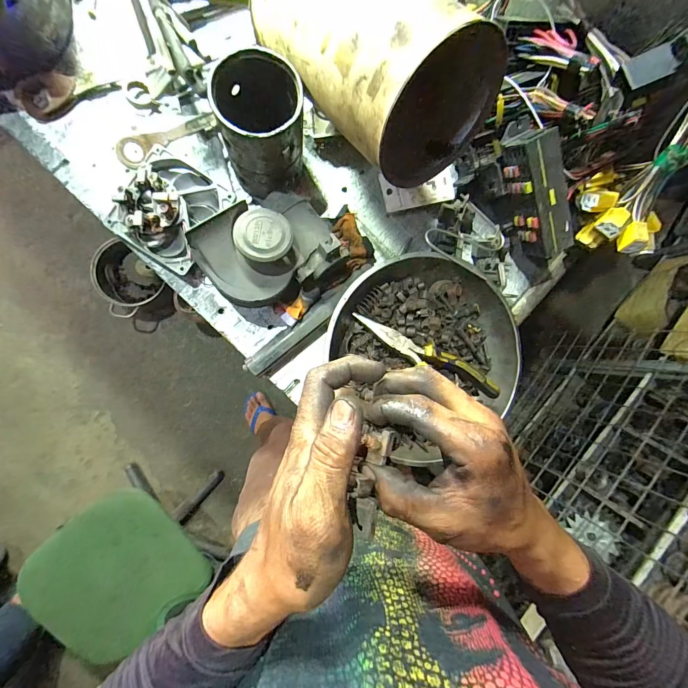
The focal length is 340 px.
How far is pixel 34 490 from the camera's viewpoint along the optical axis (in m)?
1.161

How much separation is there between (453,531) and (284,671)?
13.8 cm

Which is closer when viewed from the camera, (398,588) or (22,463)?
(398,588)

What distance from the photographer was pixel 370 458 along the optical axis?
22.3 centimetres

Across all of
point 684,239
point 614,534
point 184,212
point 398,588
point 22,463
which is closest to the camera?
point 398,588

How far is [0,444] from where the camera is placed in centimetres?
119.7

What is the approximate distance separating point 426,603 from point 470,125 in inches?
16.33

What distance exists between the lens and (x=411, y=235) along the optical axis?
1.554ft

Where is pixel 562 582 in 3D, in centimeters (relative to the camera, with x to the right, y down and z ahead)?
(14.6, 15.8, 23.3)

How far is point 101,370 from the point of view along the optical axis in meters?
1.230

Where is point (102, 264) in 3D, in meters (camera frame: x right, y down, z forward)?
(-0.805, -0.266, 1.122)

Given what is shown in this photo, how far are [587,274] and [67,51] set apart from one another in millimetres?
1752

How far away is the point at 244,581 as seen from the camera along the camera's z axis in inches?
7.77

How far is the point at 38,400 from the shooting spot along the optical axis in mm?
1206

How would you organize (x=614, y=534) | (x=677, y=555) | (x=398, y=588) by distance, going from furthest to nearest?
(x=614, y=534)
(x=677, y=555)
(x=398, y=588)

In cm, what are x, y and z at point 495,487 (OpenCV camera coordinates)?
(8.7, 8.3, 20.0)

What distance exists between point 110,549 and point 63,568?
123 mm

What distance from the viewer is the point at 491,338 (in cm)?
46.5

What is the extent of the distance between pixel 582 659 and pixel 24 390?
162.0 centimetres

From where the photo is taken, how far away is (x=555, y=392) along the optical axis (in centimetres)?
127.4

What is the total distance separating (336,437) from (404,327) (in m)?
0.268

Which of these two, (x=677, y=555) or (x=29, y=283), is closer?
(x=677, y=555)

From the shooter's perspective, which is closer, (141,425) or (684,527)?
(684,527)
